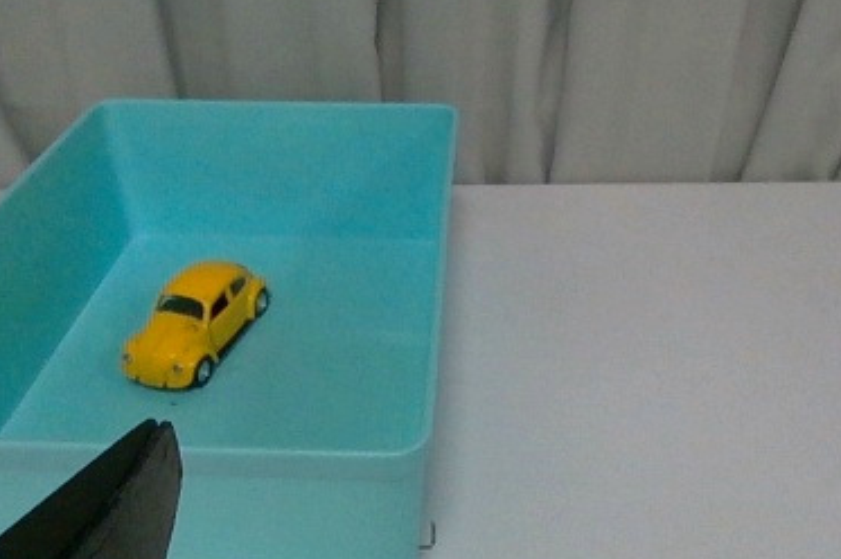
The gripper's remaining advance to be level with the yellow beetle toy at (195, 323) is 306 millimeters.
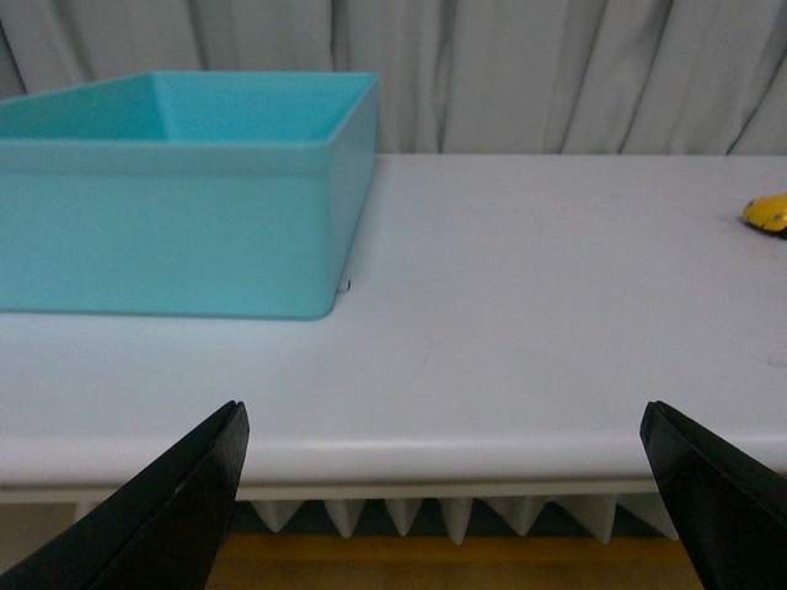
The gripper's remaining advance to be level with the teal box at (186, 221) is 190 millimeters.
